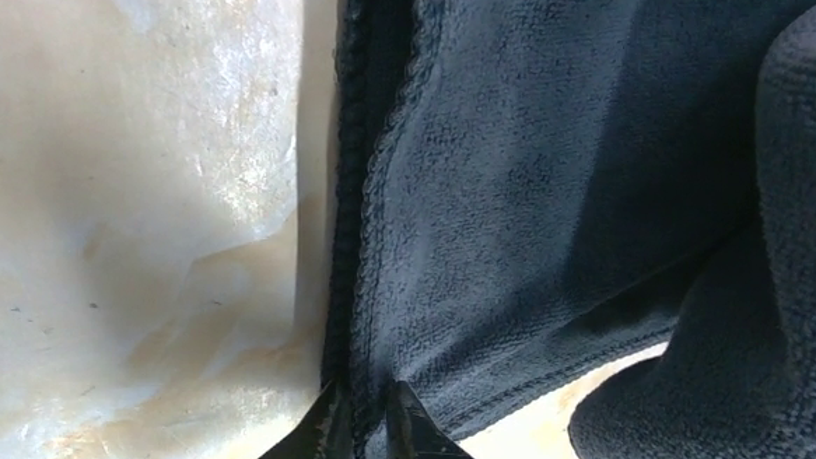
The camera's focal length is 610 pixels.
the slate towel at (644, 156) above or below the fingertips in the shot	above
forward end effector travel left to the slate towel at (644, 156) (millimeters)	51
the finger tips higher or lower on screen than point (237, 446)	higher
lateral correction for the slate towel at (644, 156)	right
